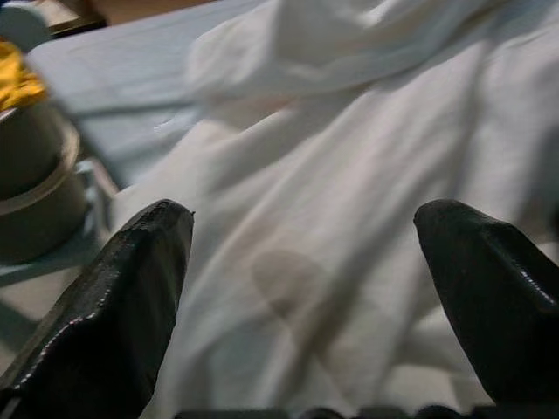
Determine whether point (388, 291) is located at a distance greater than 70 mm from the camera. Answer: Yes.
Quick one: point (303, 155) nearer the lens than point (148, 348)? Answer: No.
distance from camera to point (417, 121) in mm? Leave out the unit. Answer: 155
